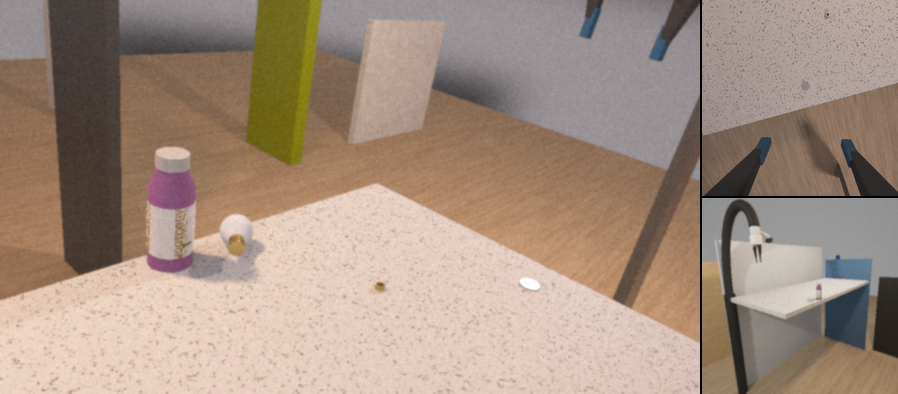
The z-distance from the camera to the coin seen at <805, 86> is 0.390 m.
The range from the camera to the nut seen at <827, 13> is 0.340 m.
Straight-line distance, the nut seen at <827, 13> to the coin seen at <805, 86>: 0.181 m.
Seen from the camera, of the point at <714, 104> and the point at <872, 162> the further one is the point at <872, 162>.
